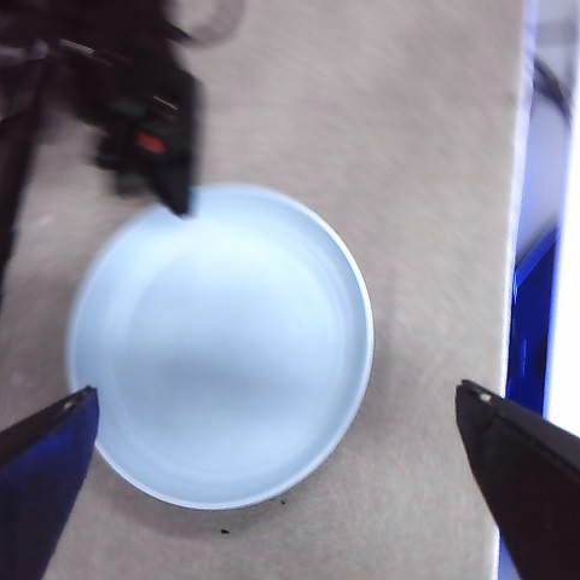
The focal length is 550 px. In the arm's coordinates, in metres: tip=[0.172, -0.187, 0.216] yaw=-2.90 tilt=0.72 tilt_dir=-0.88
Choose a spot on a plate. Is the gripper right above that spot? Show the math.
Plate: pixel (222, 329)
Going straight down, the gripper lands at: (407, 426)
Error right in the image ≈ -0.115 m
Error up in the image ≈ 0.065 m
Image right, in the arm's axes = (cos(yaw), sin(yaw)) = (cos(-2.90), sin(-2.90)) = (-0.971, -0.239)
Image up, in the arm's axes = (-sin(yaw), cos(yaw)) = (0.239, -0.971)
Move = error right × image right + error up × image up = -0.115 × (-0.971, -0.239) + 0.065 × (0.239, -0.971) = (0.127, -0.036) m
Target = tip + move = (0.172, -0.187) + (0.127, -0.036) = (0.299, -0.223) m
Distance to move = √(0.127² + (-0.036)²) = 0.132 m
Lined up (within 0.02 m)? 0.132 ≥ 0.02, so no
